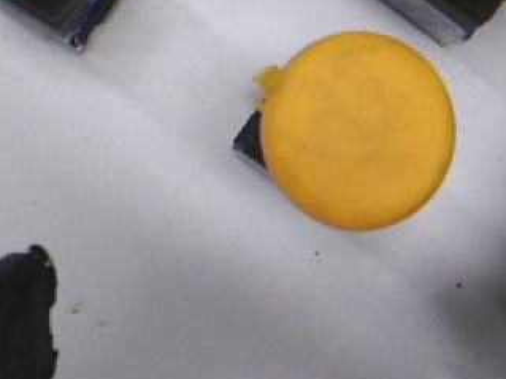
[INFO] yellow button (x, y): (359, 129)
